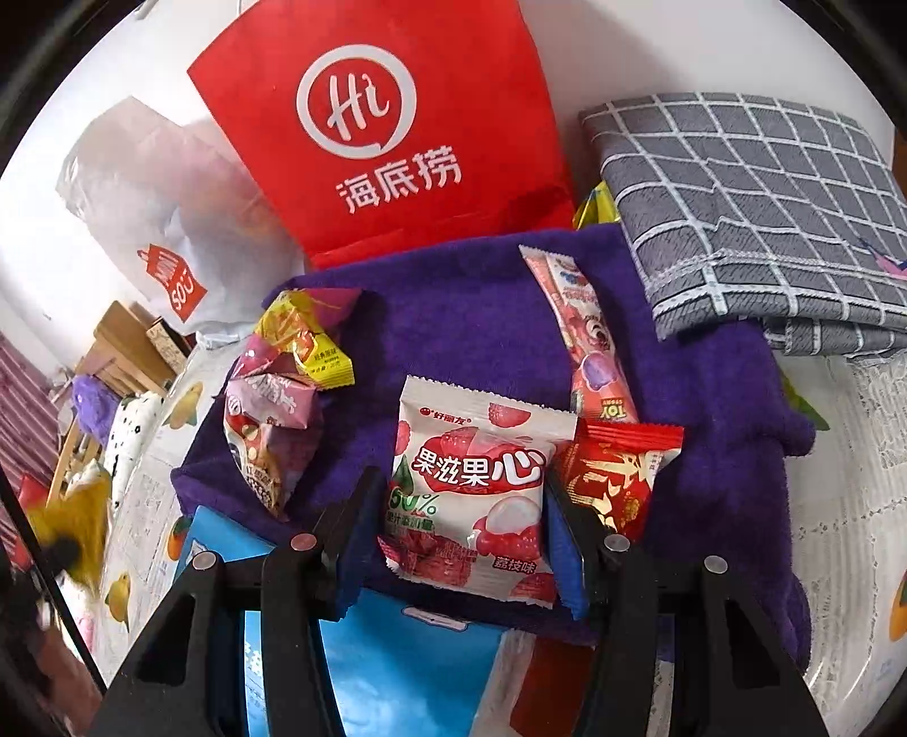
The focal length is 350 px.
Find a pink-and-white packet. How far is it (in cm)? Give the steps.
Location: (474, 456)
Edge pixels: (392, 479), (542, 501)
Apparent size = √((542 - 392)² + (501 - 479)²) = 152 px
Physical size ≈ 4.7 cm
Depth = focal length × physical size / apparent size = 350 × 4.7 / 152 = 10.8 cm
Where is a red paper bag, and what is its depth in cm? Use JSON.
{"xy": [389, 126], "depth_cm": 16.8}
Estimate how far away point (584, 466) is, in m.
0.117
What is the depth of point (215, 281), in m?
0.260
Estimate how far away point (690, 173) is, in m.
0.152
